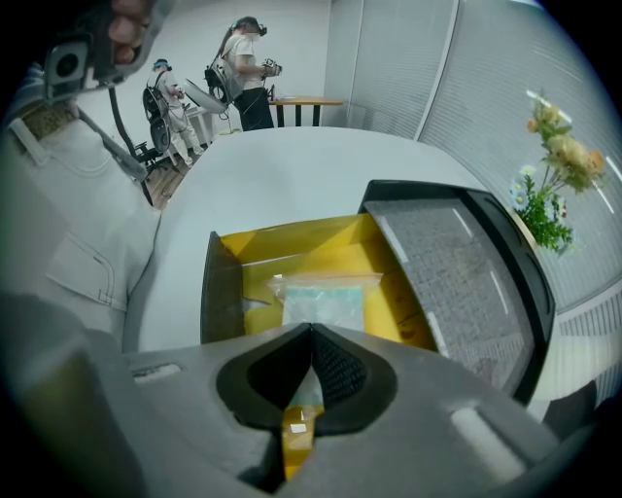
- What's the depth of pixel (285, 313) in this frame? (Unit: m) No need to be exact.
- Roughly 0.12 meters.
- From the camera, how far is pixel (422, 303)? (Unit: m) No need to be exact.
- Roughly 0.07 meters from the viewpoint.
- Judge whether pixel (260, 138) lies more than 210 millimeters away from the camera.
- yes
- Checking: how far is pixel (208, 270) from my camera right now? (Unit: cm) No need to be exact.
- Looks like 8 centimeters.
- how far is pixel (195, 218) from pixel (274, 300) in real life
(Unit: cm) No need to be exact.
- Estimated: 17 centimeters.
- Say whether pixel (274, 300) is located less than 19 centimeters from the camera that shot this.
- yes
